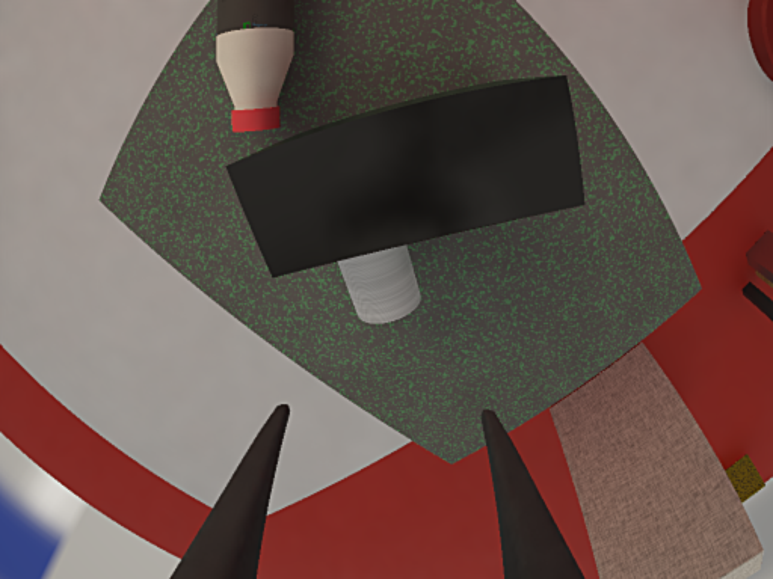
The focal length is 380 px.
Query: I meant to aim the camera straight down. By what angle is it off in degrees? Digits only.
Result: 29
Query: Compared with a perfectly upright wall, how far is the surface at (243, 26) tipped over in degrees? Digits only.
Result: 84
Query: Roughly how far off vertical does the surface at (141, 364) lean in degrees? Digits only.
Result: 90
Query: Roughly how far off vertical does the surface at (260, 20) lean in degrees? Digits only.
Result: 61
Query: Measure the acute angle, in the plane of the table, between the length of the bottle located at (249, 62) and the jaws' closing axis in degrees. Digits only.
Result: 89
